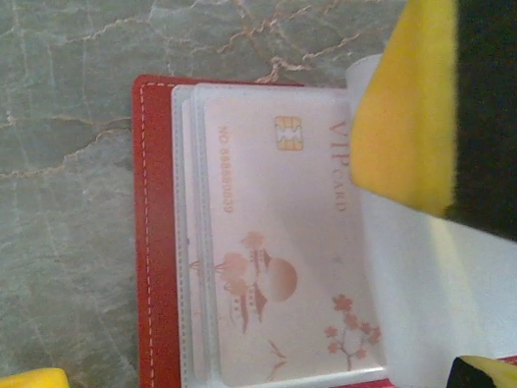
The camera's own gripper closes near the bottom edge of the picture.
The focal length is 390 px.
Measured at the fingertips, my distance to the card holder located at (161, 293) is 4 cm.
